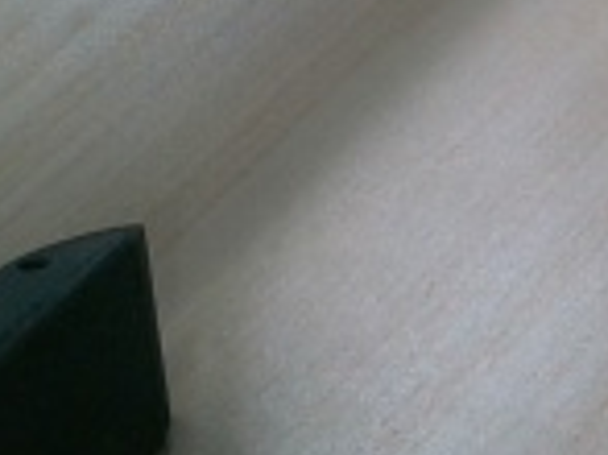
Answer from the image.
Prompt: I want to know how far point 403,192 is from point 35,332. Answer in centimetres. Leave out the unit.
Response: 6.1

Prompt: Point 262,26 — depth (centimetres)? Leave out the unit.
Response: 14.3

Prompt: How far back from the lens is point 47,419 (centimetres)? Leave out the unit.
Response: 8.1

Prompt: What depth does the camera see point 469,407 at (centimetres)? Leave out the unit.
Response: 11.2

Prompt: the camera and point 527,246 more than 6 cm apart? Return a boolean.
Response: true

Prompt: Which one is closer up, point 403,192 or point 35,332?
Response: point 35,332

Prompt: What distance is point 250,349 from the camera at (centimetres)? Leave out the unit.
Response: 12.1

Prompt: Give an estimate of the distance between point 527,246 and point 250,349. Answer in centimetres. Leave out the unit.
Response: 3.9

